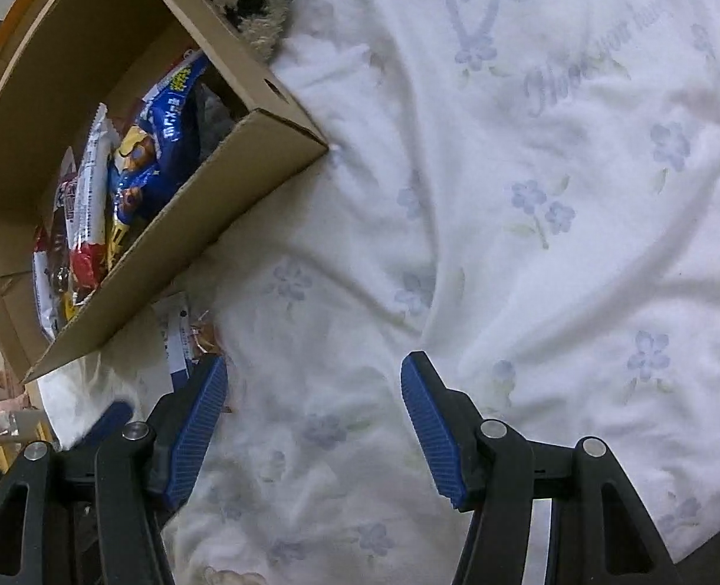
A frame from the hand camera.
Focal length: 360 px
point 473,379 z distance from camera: 14.6 centimeters.
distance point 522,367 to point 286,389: 12.2 centimeters.
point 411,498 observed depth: 15.9 centimeters.
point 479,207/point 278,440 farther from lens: Point 278,440.
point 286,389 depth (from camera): 19.2 centimeters.
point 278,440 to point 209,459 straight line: 6.5 centimeters.
